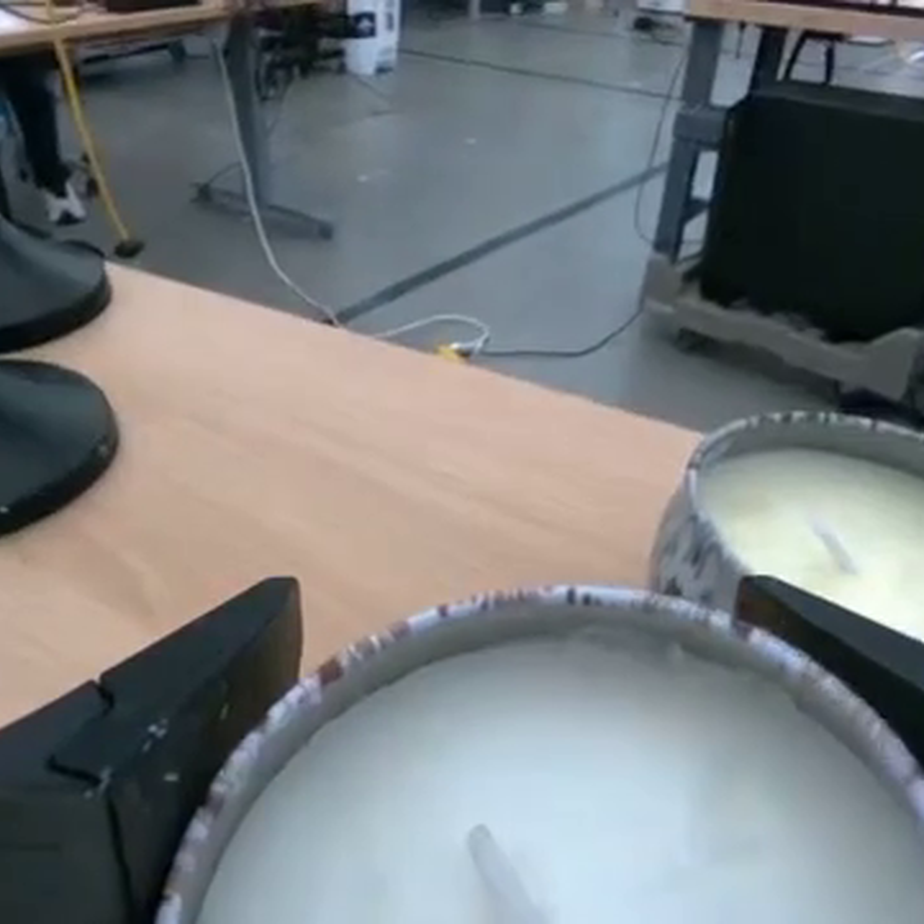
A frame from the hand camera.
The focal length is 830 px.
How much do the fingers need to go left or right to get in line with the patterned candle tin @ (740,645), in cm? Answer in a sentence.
Measured sideways from the fingers, the position of the patterned candle tin @ (740,645) is 1.9 cm to the right.

